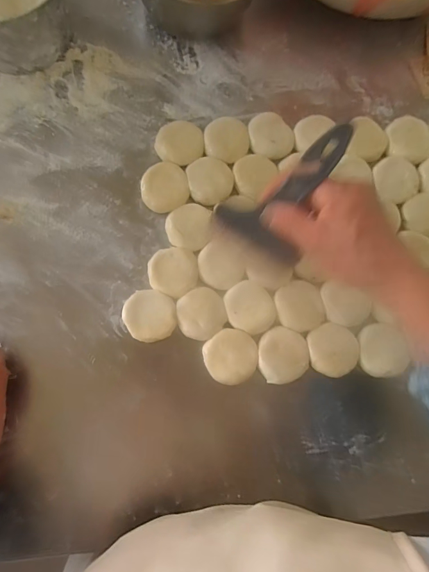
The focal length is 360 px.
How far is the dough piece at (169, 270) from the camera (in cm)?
42.9
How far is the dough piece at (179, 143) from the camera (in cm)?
45.5
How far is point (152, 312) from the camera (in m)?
0.412
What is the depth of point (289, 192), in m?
0.309
